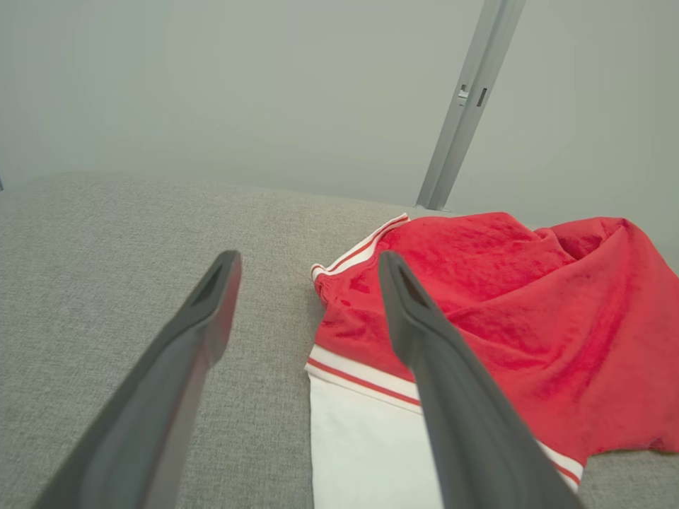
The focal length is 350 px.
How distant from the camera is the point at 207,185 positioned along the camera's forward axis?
422 millimetres

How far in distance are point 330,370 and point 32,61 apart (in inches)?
31.52

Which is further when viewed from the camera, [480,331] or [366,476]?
[480,331]

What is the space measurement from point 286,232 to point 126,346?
183 mm

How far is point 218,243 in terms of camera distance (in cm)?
30.7

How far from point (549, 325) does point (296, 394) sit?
0.198 meters

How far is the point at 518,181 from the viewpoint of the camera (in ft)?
2.690

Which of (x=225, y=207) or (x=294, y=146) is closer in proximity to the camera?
(x=225, y=207)

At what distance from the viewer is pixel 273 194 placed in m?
0.437

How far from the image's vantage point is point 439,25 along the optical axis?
619 mm

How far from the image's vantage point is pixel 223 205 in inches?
14.77

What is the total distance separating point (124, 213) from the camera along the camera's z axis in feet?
1.067

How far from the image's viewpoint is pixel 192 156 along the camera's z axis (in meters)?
0.701

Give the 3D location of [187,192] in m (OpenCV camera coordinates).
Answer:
(-0.180, -0.074, 0.392)

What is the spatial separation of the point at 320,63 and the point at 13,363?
0.636 metres

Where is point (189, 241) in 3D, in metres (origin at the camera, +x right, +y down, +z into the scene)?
(-0.137, -0.012, 0.303)

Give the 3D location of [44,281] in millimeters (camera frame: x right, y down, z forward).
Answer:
(-220, 20, 232)

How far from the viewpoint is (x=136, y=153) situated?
0.682 meters

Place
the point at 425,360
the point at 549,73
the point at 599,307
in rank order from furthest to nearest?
the point at 549,73, the point at 599,307, the point at 425,360

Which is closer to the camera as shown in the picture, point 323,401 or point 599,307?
point 323,401

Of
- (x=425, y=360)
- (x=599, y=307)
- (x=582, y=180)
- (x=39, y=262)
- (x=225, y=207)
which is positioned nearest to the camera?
(x=425, y=360)

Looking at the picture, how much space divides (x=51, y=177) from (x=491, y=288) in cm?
51.1

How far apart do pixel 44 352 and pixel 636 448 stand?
368 mm
